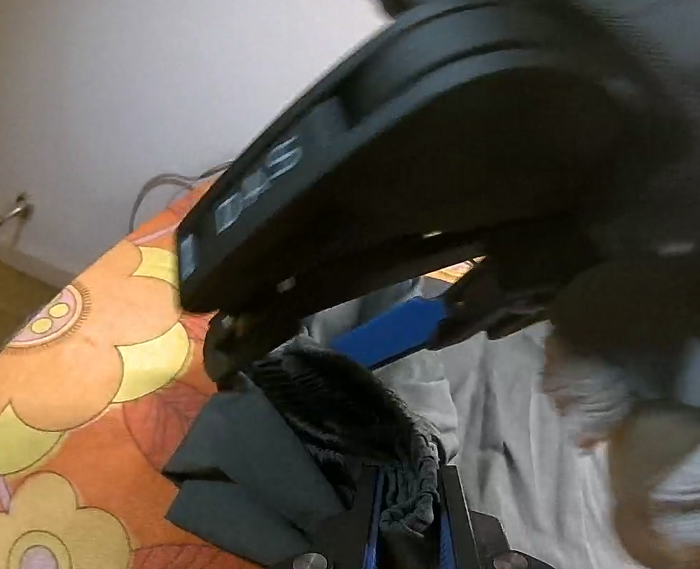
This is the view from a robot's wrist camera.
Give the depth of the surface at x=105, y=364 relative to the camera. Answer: 16.3cm.
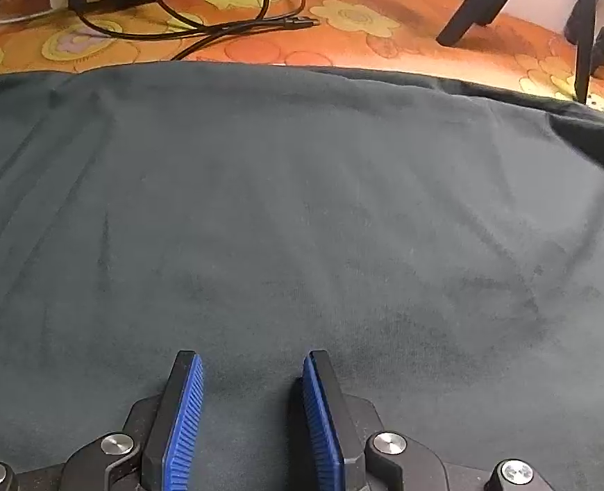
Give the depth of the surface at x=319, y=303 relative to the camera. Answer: 13.2cm.
